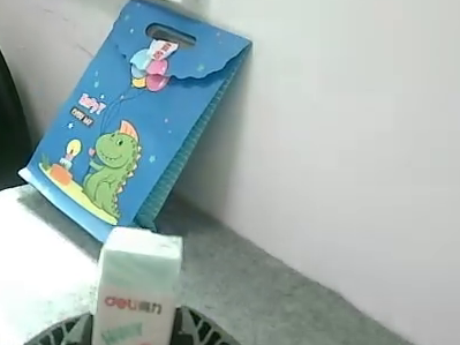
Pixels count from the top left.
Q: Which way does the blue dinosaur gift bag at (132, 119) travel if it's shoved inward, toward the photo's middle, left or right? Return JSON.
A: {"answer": "right"}
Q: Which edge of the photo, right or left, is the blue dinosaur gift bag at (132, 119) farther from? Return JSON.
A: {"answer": "right"}
